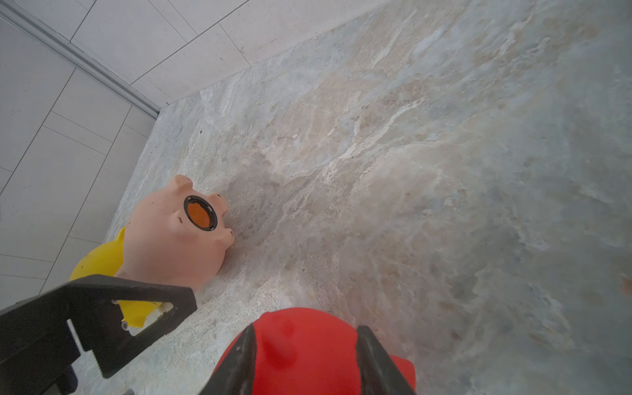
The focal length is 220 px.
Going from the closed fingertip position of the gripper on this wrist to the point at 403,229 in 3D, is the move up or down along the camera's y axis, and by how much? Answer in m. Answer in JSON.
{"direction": "up", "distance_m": 0.034}

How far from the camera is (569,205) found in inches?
5.55

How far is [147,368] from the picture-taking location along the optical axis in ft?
0.99

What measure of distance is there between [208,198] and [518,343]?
306 millimetres

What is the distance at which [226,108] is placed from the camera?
42.8cm

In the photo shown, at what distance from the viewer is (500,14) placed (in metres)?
0.21

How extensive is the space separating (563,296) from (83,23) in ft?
2.71

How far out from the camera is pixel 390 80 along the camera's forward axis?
0.807 ft

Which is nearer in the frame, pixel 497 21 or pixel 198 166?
pixel 497 21

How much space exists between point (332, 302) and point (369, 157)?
0.448 feet

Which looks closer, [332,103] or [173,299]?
[173,299]

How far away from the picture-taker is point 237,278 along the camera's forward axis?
26.9 cm

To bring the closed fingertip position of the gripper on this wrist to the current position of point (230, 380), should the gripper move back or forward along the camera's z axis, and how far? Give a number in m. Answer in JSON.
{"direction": "back", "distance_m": 0.029}

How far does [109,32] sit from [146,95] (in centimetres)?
17.2

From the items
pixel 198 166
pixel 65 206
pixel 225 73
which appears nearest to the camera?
pixel 198 166

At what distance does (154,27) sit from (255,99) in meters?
0.27

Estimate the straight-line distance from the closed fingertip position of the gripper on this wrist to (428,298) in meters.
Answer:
0.11

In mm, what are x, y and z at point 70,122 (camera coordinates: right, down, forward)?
(-583, -202, 550)

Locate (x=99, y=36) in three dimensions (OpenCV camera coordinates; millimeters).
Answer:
(-459, -361, 494)

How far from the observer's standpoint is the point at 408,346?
16.0 centimetres

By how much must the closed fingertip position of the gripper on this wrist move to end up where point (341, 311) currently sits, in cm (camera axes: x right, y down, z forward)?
(3.1, 3.2, 9.7)

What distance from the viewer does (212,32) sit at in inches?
16.41

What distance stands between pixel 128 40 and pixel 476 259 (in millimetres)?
713

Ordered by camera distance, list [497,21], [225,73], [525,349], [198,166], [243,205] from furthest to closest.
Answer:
[225,73], [198,166], [243,205], [497,21], [525,349]

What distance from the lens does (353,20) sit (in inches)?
12.41

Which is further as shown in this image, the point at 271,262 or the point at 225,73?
the point at 225,73

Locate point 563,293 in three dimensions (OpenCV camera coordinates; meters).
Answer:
(0.152, 0.046, 0.130)
